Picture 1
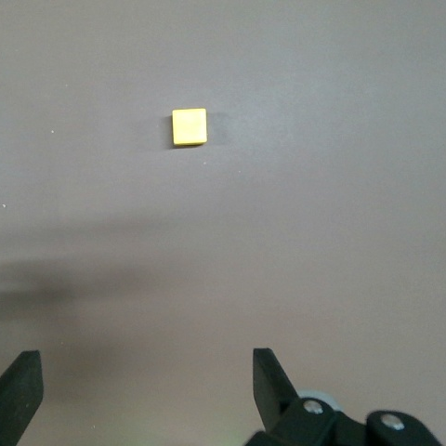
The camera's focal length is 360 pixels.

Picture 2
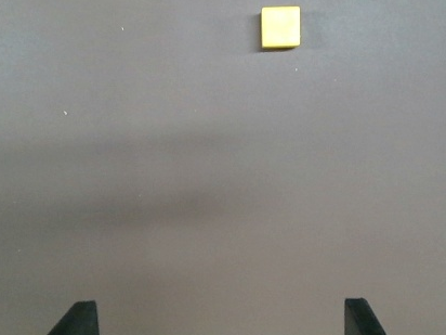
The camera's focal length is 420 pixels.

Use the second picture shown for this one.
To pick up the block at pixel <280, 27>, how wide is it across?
About 5.5 centimetres across.

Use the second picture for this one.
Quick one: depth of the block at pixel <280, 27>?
About 55.7 centimetres.

